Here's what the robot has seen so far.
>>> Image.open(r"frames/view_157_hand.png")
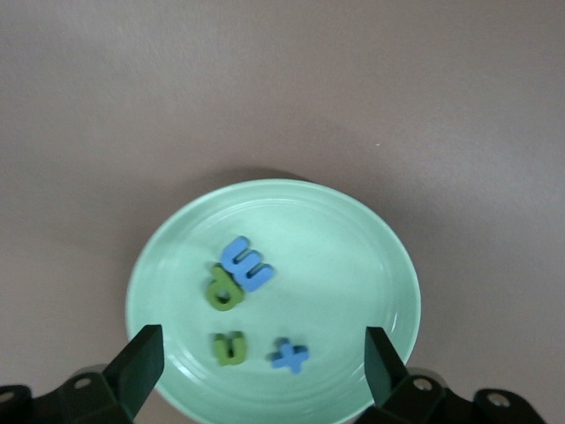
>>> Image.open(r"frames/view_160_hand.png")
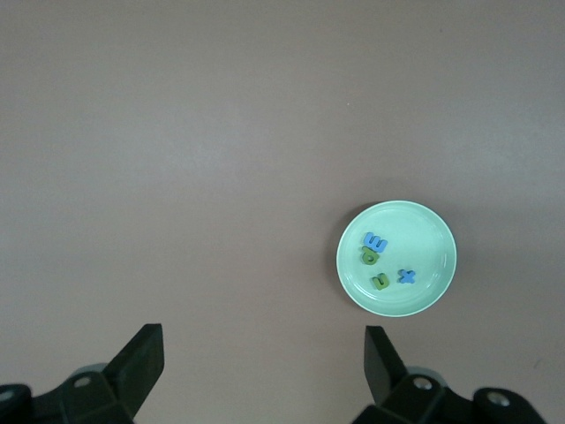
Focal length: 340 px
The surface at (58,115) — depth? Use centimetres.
approx. 59.9 centimeters

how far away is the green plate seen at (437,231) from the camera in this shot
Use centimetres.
approx. 57.5 centimeters

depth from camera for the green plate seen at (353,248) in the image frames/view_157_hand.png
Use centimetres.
approx. 24.4 centimeters

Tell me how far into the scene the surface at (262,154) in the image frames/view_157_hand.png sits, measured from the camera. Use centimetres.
approx. 23.2 centimeters

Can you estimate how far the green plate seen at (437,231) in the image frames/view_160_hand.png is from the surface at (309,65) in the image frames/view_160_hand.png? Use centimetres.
approx. 35.2 centimeters

